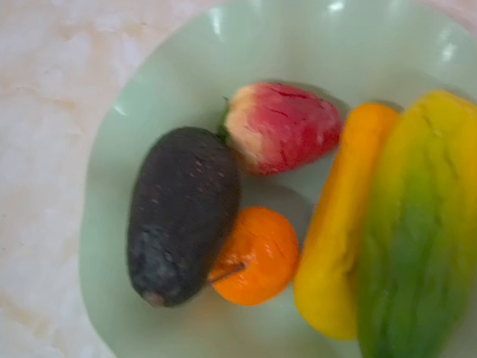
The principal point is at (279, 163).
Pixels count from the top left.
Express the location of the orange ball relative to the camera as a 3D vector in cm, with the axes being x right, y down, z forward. [-1.3, 4.6, 19.8]
